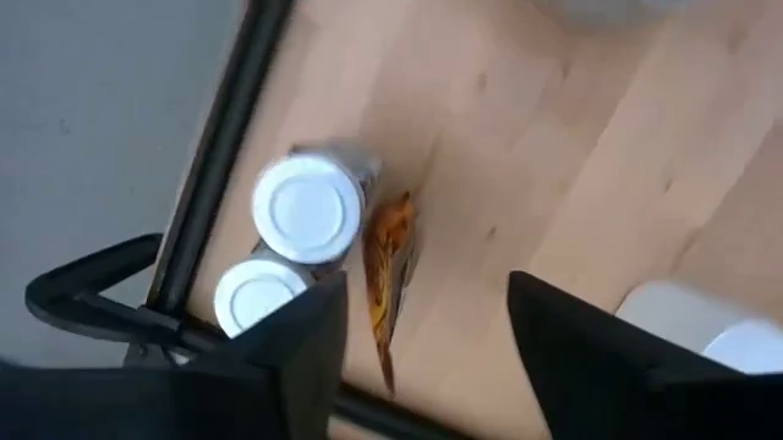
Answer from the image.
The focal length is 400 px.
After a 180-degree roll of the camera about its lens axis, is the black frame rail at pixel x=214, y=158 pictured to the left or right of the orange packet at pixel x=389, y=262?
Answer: right
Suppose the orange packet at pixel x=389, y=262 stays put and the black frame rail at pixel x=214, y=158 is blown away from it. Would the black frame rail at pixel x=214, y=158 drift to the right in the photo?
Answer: no
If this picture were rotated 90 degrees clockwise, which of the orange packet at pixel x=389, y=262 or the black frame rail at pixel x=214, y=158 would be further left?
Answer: the orange packet
